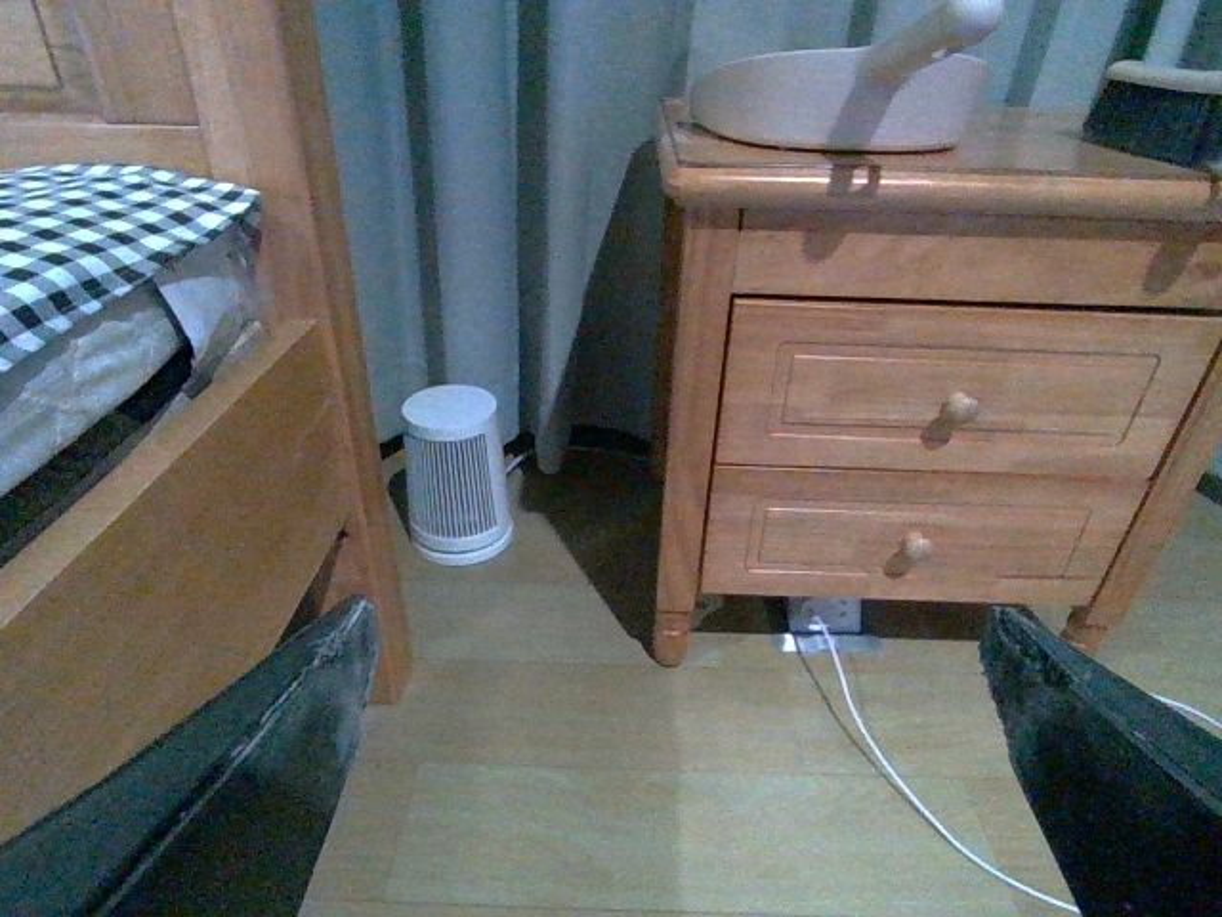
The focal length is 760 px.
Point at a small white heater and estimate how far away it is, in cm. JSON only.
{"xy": [459, 476], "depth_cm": 88.7}
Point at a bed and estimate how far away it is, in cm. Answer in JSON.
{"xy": [113, 251], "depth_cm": 36.6}
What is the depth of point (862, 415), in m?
0.623
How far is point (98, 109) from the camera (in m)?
0.467
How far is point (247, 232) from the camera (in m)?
0.480
